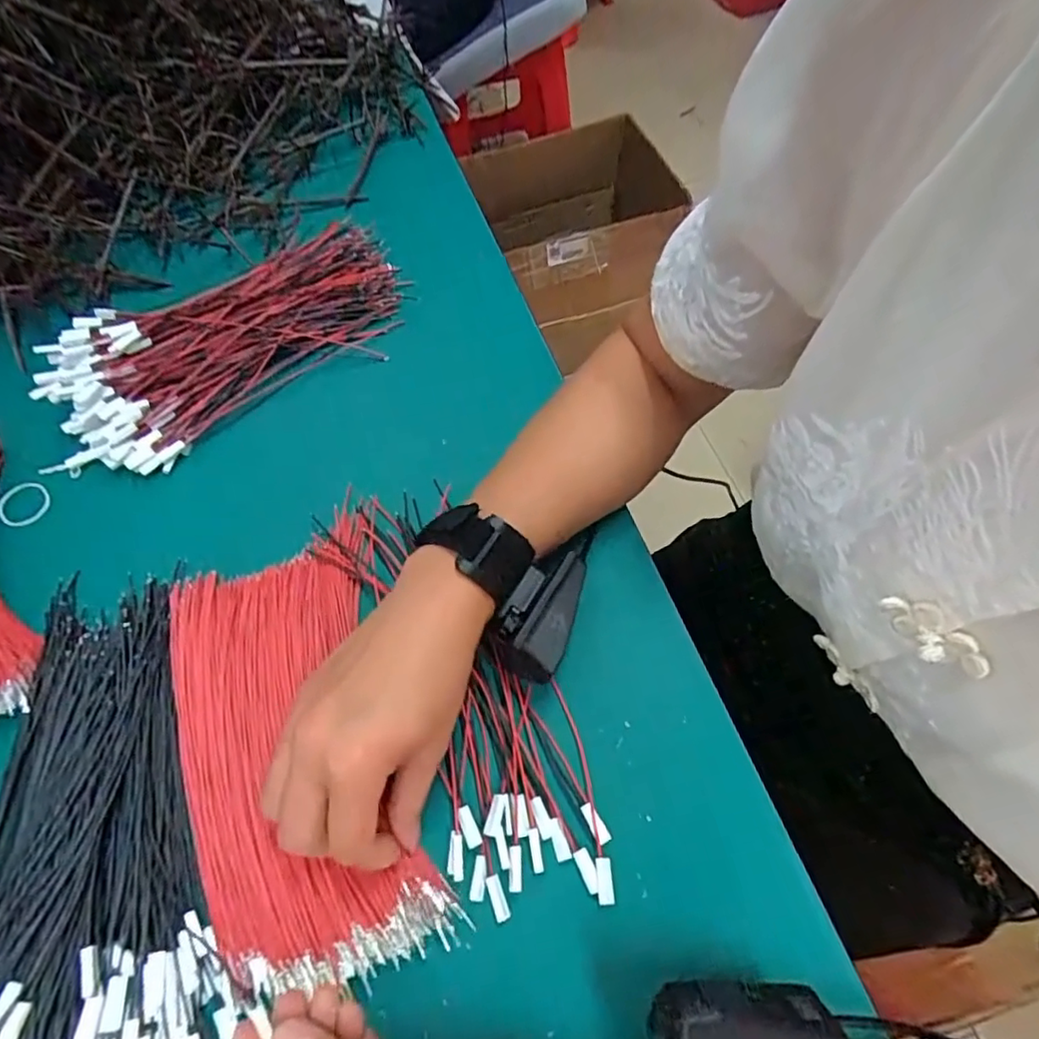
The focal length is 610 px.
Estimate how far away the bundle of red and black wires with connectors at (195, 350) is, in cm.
45.7
